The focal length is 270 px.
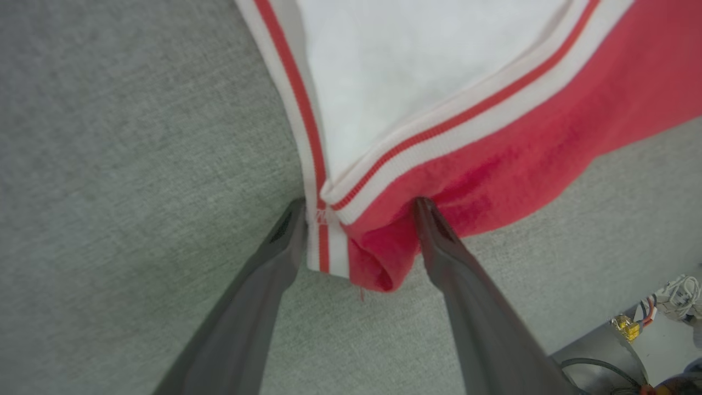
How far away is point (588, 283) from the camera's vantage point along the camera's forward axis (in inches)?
5.38

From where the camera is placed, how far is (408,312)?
117mm

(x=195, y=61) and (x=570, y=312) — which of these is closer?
(x=195, y=61)

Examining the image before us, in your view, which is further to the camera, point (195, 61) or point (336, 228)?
point (336, 228)

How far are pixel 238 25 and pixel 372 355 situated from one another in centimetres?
13.9

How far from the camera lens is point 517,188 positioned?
3.92 inches

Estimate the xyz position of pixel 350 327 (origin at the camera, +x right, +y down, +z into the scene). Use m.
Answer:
(0.000, 0.060, 0.113)

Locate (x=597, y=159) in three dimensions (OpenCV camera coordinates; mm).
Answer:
(101, -11, 105)

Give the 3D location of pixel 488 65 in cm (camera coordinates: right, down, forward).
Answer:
(4.4, -3.9, 8.4)

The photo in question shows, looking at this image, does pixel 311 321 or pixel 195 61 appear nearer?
pixel 195 61

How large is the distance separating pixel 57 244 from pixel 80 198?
0.78 inches

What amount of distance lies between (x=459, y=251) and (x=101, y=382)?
148mm

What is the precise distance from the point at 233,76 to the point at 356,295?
0.089 metres

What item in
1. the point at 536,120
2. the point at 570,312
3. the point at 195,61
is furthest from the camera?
the point at 570,312

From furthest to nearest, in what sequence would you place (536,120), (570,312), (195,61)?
(570,312) → (536,120) → (195,61)

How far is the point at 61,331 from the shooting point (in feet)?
0.297

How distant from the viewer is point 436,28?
76 millimetres

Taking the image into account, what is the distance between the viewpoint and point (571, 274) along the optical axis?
5.09 inches

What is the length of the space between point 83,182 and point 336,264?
0.274ft

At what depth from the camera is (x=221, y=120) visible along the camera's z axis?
0.251 feet

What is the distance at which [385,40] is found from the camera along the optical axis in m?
0.076

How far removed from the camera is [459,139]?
0.090 meters

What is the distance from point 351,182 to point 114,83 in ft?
0.238
